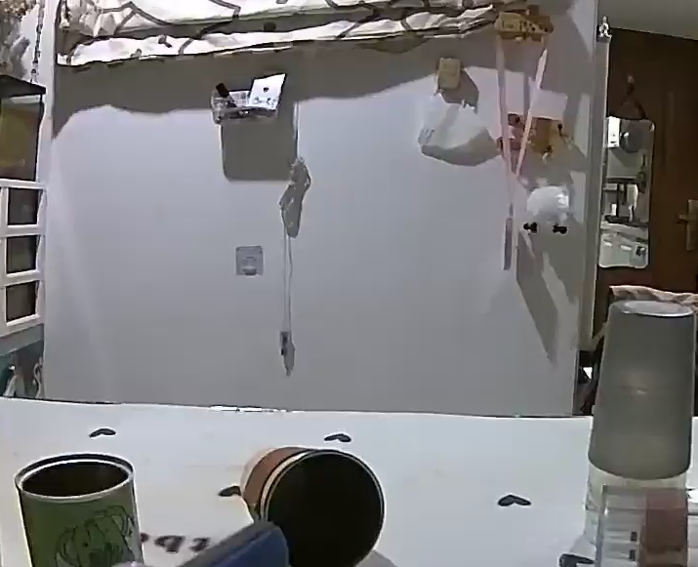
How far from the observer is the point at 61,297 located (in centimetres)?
145.6

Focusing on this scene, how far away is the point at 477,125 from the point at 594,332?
47.0 centimetres

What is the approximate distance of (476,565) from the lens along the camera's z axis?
0.445 m

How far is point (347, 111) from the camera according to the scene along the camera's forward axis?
137.0 centimetres

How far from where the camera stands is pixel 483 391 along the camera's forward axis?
4.566 ft

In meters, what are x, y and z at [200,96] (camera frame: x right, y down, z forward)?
(-0.304, -0.367, 1.390)

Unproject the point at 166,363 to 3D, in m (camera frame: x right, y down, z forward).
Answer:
(-0.377, 0.154, 1.449)

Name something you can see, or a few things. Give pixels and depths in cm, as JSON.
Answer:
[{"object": "grey tumbler", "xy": [643, 393], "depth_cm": 44.1}, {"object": "table", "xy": [472, 452], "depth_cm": 67.6}]

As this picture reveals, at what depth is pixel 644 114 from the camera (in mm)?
3303

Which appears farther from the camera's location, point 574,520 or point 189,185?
point 189,185

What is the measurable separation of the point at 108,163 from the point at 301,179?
0.407 meters

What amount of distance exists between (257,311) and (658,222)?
2.565m

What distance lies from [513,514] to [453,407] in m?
0.879

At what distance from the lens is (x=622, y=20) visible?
3.126 meters

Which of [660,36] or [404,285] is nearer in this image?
[404,285]

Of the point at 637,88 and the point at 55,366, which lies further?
the point at 637,88

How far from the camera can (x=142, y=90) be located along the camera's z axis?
55.10 inches

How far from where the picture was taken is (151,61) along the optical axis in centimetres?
139.0
